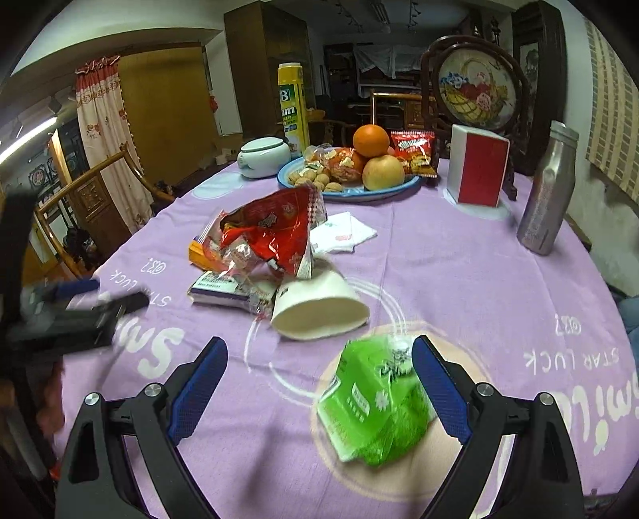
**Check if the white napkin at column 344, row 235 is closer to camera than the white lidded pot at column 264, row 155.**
yes

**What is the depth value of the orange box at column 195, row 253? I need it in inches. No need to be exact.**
12

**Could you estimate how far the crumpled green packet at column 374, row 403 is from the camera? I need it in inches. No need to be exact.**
5

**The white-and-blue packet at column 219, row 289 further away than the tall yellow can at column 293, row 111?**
no

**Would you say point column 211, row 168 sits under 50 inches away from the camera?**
no

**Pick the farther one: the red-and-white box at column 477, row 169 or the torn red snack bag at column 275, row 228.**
red-and-white box

